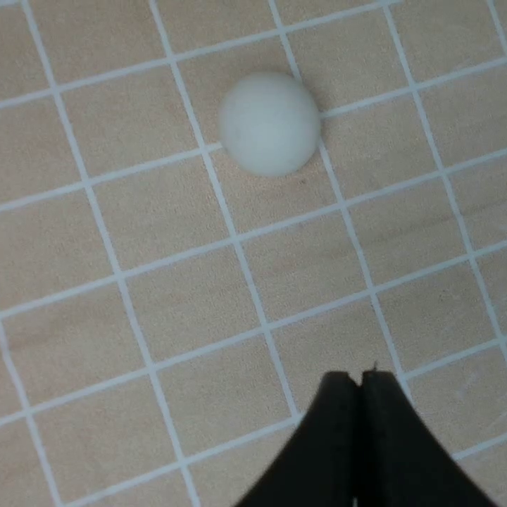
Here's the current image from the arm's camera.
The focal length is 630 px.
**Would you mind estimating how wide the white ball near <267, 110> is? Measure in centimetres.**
Somewhere near 3.8 cm.

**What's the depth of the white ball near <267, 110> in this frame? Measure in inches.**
About 9.3 in from the camera.

